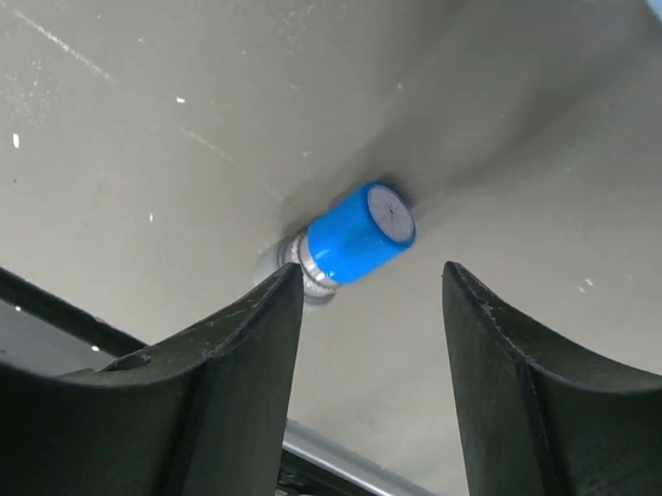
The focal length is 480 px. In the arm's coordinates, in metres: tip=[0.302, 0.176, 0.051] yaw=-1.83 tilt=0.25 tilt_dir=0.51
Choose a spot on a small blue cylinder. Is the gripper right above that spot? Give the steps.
Small blue cylinder: at (350, 244)
Spot straight below the gripper: (378, 246)
Offset right in the image ≈ -0.011 m
Offset up in the image ≈ -0.002 m
Image right, in the arm's axes = (cos(yaw), sin(yaw)) = (cos(-1.83), sin(-1.83)) = (-0.256, -0.967)
Image up, in the arm's axes = (-sin(yaw), cos(yaw)) = (0.967, -0.256)
Move = offset right × image right + offset up × image up = -0.011 × (-0.256, -0.967) + (-0.002) × (0.967, -0.256) = (0.001, 0.011) m
New position = tip + move = (0.302, 0.176) + (0.001, 0.011) = (0.303, 0.187) m
Length of the move = √(0.001² + 0.011²) = 0.011 m
Lined up (within 0.02 m)? 0.011 < 0.02, so yes
